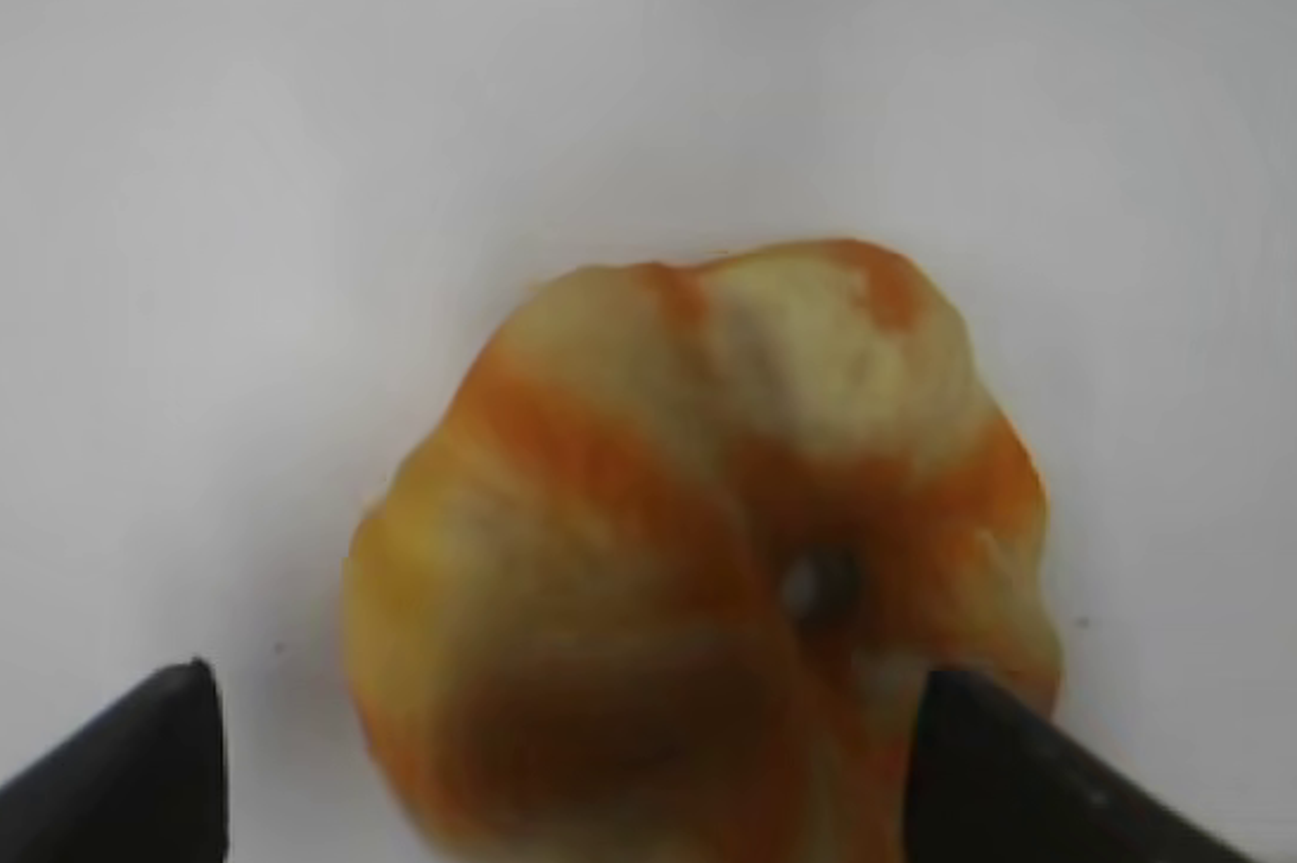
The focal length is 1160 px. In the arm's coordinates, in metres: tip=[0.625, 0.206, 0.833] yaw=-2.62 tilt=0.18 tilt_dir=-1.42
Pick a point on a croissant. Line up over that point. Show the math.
Croissant: pixel (705, 610)
Spot straight below the gripper: (557, 709)
Error right in the picture ≈ 0.017 m
Error up in the picture ≈ 0.011 m
Picture right, in the arm's axes = (cos(yaw), sin(yaw)) = (cos(-2.62), sin(-2.62)) = (-0.867, -0.498)
Picture up, in the arm's axes = (-sin(yaw), cos(yaw)) = (0.498, -0.867)
Move = error right × picture right + error up × picture up = 0.017 × (-0.867, -0.498) + 0.011 × (0.498, -0.867) = (-0.009, -0.018) m
Target = tip + move = (0.625, 0.206) + (-0.009, -0.018) = (0.616, 0.188) m
Length of the move = √((-0.009)² + (-0.018)²) = 0.02012 m
Lined up to begin with (within 0.02 m)? 0.02012 ≥ 0.02, so no
